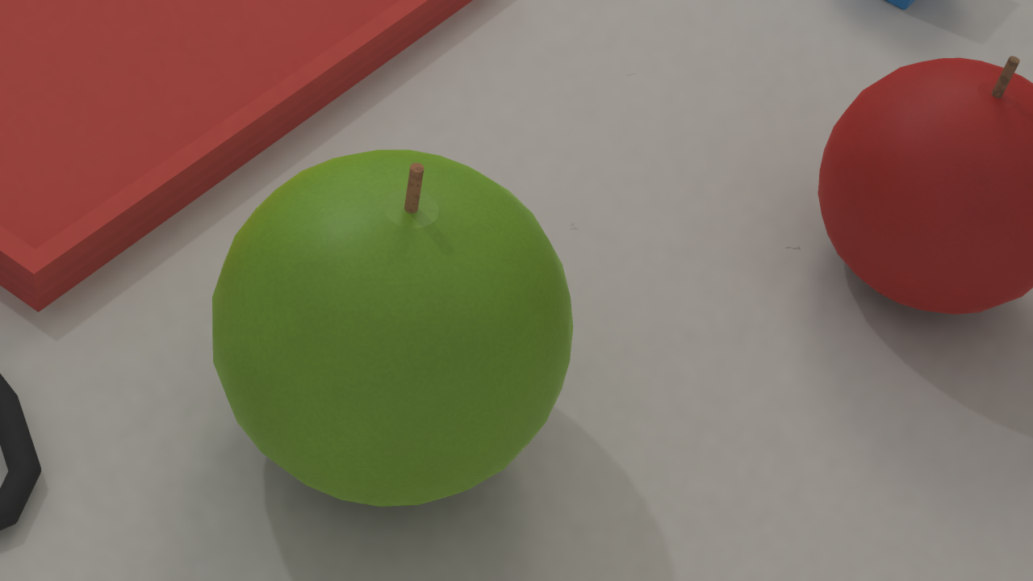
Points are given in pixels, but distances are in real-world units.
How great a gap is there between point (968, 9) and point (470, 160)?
184mm

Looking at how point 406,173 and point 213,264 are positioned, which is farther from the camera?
point 213,264

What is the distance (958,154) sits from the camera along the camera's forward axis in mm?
328

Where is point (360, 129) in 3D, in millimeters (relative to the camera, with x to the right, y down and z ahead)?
(-40, -42, 381)

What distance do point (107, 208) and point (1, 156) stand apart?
0.04 metres

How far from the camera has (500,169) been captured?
379 millimetres

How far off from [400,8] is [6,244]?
0.13 m

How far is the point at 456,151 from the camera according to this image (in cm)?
38.1

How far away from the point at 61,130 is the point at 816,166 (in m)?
0.20

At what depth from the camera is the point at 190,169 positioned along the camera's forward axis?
0.34 meters

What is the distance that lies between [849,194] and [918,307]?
3.3 centimetres

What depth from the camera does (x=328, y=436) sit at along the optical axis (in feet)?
0.87

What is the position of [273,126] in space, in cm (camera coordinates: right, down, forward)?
(-6.1, -4.1, 36.7)

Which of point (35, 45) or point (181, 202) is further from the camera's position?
point (35, 45)

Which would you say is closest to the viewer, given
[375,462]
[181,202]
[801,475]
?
[375,462]

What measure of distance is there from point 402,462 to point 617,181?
0.14 metres

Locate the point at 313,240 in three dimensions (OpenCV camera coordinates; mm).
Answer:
(-37, -9, 265)

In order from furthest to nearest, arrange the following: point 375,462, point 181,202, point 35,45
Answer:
point 35,45, point 181,202, point 375,462

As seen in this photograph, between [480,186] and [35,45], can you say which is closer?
[480,186]

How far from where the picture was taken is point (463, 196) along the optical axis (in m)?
0.28

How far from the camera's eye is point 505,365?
267mm

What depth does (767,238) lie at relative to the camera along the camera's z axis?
37.7cm

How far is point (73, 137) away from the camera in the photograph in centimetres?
35.8
